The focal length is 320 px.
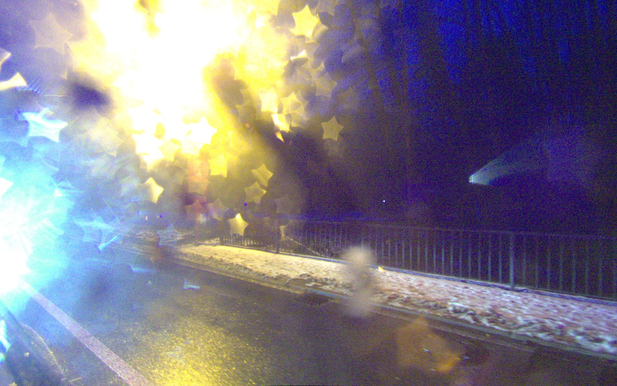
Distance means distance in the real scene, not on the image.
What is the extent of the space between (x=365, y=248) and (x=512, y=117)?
1467cm

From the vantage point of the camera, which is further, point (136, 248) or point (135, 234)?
point (135, 234)

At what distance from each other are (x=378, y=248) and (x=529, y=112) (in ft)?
50.4

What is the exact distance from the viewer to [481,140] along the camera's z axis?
2073 cm

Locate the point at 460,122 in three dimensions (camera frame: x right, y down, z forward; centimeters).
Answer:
(872, -374, 1776)

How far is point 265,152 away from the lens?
15.0 metres

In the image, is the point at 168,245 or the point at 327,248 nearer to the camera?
the point at 168,245

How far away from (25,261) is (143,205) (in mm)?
45945

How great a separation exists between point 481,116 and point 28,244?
24283 mm

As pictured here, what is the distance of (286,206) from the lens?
54.8 metres

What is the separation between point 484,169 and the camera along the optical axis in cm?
2093

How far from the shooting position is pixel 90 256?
9.14m

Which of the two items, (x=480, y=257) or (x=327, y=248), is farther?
(x=480, y=257)

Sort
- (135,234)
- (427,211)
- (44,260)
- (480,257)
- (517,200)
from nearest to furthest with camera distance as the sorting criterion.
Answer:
(44,260) < (135,234) < (427,211) < (480,257) < (517,200)

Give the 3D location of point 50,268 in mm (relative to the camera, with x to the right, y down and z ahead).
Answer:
(-5677, 1666, 7196)

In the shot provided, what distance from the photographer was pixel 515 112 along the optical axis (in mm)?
19104

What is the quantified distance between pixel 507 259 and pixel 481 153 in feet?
23.3

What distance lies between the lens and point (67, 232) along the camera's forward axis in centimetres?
1657

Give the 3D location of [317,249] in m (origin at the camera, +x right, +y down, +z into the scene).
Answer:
(0.52, 2.16, 12.50)

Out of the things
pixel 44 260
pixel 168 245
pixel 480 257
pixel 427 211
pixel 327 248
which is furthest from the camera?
pixel 480 257

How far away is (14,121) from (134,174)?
57.1ft

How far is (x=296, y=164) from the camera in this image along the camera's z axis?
64.9 feet

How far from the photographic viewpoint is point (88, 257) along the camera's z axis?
8.91 metres
